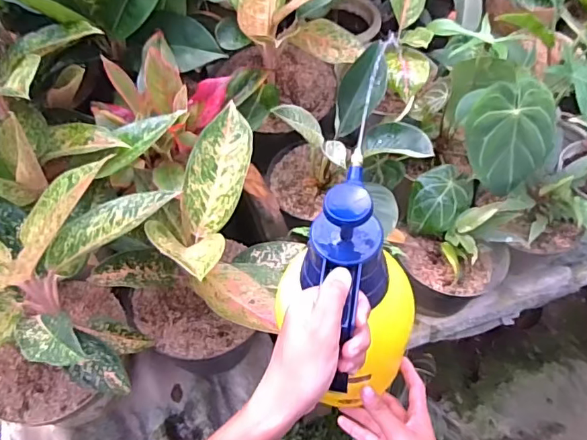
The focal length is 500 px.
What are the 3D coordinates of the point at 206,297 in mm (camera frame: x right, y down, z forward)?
(-108, 97, 625)

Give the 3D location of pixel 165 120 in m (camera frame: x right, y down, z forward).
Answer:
(-0.179, -0.140, 0.702)

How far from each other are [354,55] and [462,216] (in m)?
0.290

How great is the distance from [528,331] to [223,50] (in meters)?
1.199

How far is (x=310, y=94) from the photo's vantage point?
0.908 m

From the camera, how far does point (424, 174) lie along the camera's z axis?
0.807 m

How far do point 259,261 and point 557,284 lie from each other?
51.7 centimetres

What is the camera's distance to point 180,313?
2.548ft

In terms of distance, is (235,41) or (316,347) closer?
(316,347)

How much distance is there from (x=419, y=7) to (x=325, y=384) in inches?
29.54

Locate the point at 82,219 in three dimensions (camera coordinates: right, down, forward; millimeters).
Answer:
(-272, 0, 648)

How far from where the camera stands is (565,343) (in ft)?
4.793

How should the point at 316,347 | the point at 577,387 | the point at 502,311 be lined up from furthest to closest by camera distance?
the point at 577,387 → the point at 502,311 → the point at 316,347

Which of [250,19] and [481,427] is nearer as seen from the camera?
[250,19]

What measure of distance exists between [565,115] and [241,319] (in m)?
0.664

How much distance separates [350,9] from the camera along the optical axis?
1.041 meters

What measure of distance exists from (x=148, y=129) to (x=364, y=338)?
19.05 inches

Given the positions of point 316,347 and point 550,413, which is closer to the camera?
point 316,347

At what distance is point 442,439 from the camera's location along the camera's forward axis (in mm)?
1137

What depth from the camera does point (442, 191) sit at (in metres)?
0.779

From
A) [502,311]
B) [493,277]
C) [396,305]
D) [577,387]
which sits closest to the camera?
[396,305]

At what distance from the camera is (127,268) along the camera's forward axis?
0.662 meters

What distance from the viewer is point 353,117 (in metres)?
0.747
